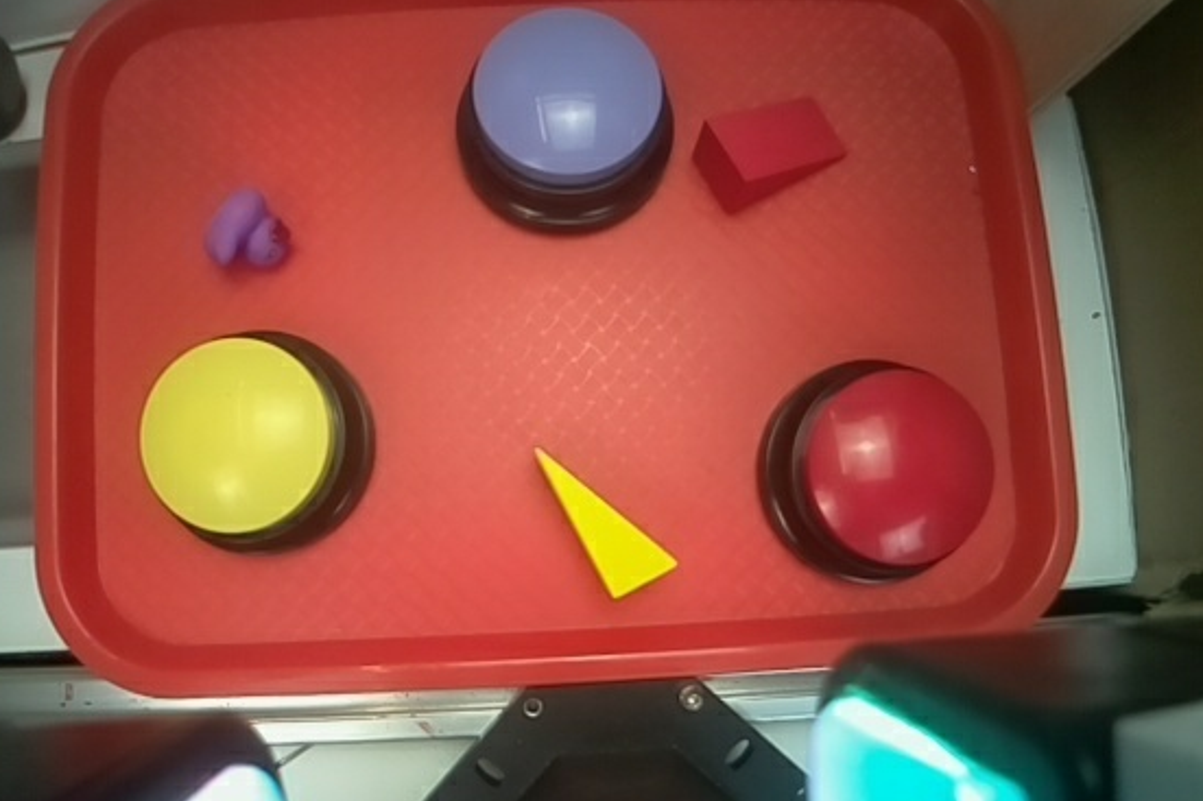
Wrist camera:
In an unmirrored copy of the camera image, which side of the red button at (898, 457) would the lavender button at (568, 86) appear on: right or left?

left

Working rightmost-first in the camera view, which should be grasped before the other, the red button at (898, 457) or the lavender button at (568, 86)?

the red button

